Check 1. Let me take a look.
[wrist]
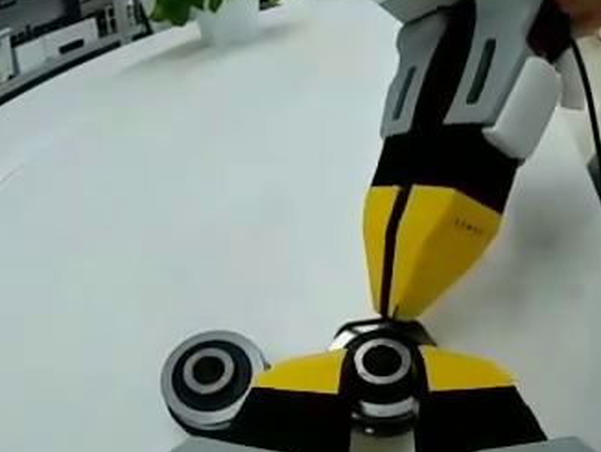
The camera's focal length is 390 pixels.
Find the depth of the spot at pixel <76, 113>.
521mm.

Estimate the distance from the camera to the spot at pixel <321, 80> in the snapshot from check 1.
Maybe 453mm.

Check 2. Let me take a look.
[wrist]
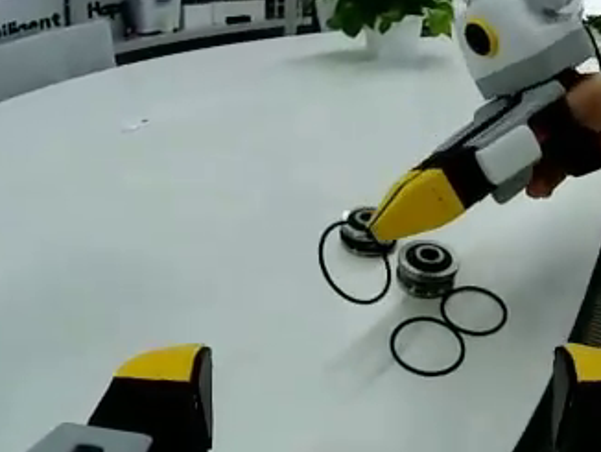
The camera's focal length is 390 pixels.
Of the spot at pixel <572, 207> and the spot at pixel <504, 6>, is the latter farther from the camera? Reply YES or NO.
NO

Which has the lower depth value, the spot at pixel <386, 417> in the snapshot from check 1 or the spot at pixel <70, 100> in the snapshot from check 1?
It looks like the spot at pixel <386, 417> in the snapshot from check 1 is nearer.

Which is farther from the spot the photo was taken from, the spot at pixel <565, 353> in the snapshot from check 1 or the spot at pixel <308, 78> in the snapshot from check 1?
My answer is the spot at pixel <308, 78> in the snapshot from check 1.

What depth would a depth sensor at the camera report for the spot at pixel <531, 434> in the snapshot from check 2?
Close to 165mm.

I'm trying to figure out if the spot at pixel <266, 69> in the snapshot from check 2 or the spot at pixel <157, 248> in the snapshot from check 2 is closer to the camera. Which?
The closer one is the spot at pixel <157, 248> in the snapshot from check 2.

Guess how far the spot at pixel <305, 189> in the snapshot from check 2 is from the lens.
The spot at pixel <305, 189> in the snapshot from check 2 sits about 375mm away.

